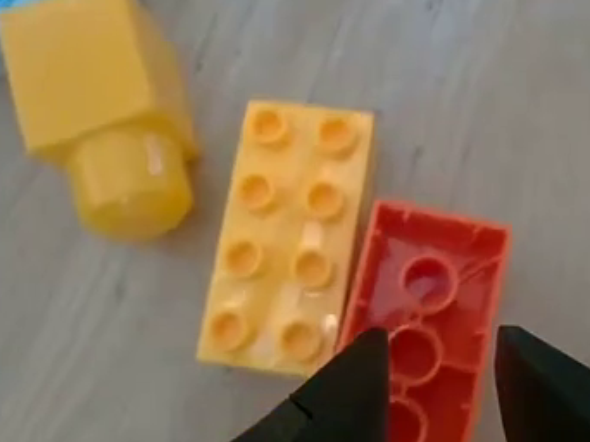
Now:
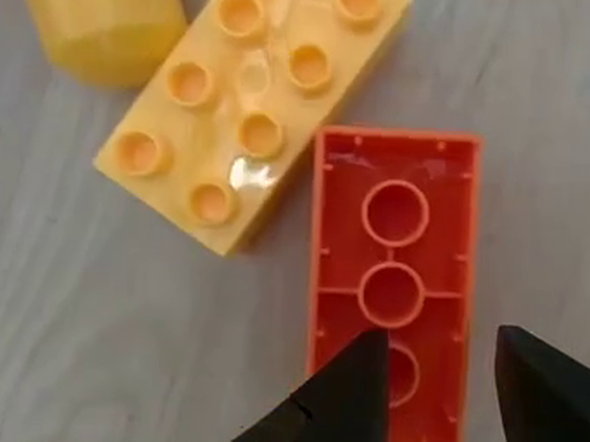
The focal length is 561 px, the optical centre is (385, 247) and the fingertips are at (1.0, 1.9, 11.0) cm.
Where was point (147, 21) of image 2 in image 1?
[157, 186]
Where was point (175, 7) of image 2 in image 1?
[181, 176]
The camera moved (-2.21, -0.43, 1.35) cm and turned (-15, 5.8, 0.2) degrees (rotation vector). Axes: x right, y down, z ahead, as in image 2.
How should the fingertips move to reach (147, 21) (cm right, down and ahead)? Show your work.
Match in image 1: (157, 186)
Lens distortion: small
Corrected for the turn = (157, 186) rotated by (15, -5.8, -0.2) degrees = (68, 23)
Shift in x = 68 − 147 = -79 px
Pixels from centre = 68 − 385 = -317 px
Depth = (focal length × move right − pixels from centre × move ahead) ÷ shift = (561 × (-2.21) − (-317) × 1.35) ÷ (-79) = (-1239.81 − (-427.95)) ÷ (-79) = -811.86 ÷ (-79) = 10.3 cm
Right of the camera = (x − centre x) × depth ÷ focal length = (147 − 385) × 10.3 ÷ 561 = -4.4 cm
Down from the camera = (y − centre y) × depth ÷ focal length = (21 − 247) × 10.3 ÷ 561 = -4.1 cm
From the fingertips = (right, down, depth) − fingertips = (-4.4, -4.1, 10.3) − (1.0, 1.9, 11.0) = (-5.4, -6.0, -0.7) cm
Between the fingers? no
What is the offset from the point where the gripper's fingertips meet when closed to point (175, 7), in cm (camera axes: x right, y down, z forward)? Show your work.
Match in image 1: (181, 176)
Lens distortion: small
Corrected for the turn = (181, 176) rotated by (15, -5.8, -0.2) degrees = (95, 12)
Shift in x = 95 − 175 = -80 px
Pixels from centre = 95 − 385 = -290 px
Depth = (focal length × move right − pixels from centre × move ahead) ÷ shift = (561 × (-2.21) − (-290) × 1.35) ÷ (-80) = (-1239.81 − (-391.5)) ÷ (-80) = -848.31 ÷ (-80) = 10.6 cm
Right of the camera = (x − centre x) × depth ÷ focal length = (175 − 385) × 10.6 ÷ 561 = -4.0 cm
Down from the camera = (y − centre y) × depth ÷ focal length = (7 − 247) × 10.6 ÷ 561 = -4.5 cm
From the fingertips = (right, down, depth) − fingertips = (-4.0, -4.5, 10.6) − (1.0, 1.9, 11.0) = (-5.0, -6.4, -0.4) cm
Between the fingers? no
